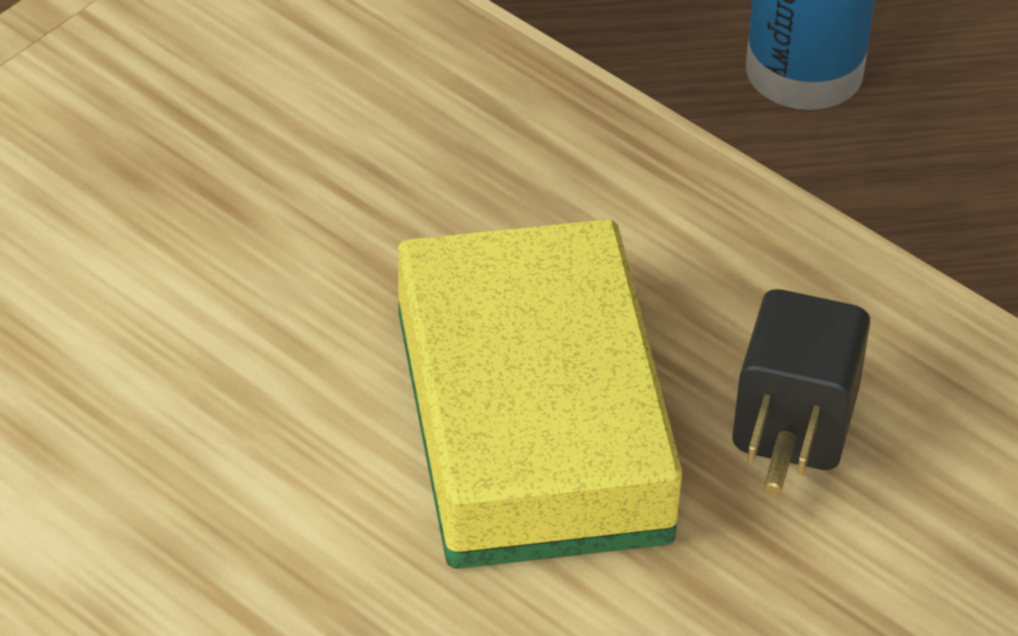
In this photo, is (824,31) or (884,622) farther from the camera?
(824,31)

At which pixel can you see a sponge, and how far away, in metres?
(536, 394), 0.799 metres

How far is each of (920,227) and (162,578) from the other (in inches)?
20.18

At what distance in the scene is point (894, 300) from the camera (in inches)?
33.99

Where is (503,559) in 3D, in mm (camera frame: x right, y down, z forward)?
(-1, 60, 797)

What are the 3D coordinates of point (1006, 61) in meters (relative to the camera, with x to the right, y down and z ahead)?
(0.201, -0.104, 1.298)

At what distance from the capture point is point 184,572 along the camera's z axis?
0.795 m

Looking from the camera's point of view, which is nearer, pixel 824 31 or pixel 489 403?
pixel 489 403

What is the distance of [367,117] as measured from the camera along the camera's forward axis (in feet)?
2.971

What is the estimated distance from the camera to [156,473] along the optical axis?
2.677ft

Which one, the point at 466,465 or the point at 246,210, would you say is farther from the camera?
the point at 246,210

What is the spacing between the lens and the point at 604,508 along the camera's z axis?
2.586ft

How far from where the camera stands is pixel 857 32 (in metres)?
1.254

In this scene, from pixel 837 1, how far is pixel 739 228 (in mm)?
373

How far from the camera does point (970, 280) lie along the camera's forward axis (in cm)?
121.6

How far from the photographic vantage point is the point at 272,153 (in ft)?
2.935

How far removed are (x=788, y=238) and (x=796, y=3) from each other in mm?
374

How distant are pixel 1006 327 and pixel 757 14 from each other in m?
0.421
